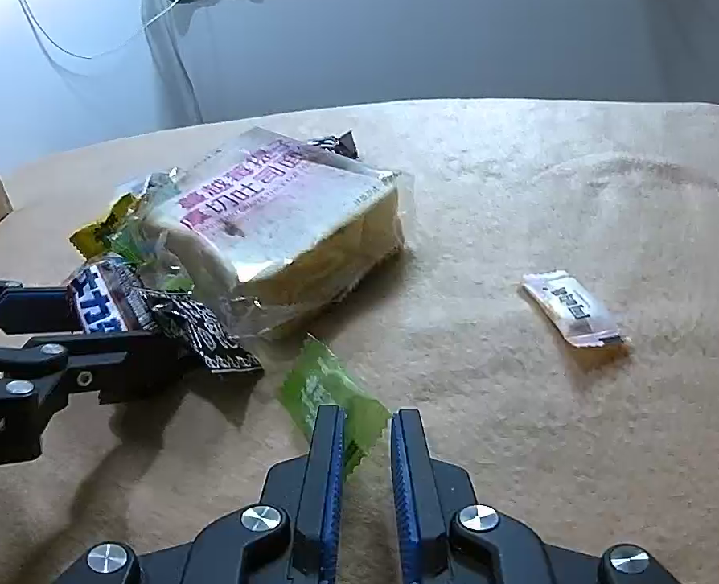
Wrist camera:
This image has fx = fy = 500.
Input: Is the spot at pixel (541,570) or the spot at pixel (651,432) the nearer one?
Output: the spot at pixel (541,570)
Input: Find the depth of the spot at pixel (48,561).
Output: approx. 11.6 cm
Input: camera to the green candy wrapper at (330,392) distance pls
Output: approx. 14.4 cm
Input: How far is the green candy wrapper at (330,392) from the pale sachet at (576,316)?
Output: approx. 8.6 cm
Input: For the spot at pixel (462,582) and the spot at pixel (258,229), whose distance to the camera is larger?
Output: the spot at pixel (258,229)
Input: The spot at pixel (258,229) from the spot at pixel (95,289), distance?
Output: approx. 7.1 cm
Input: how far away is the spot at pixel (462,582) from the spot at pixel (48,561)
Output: approx. 13.1 cm
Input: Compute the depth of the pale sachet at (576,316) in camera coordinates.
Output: approx. 15.7 cm
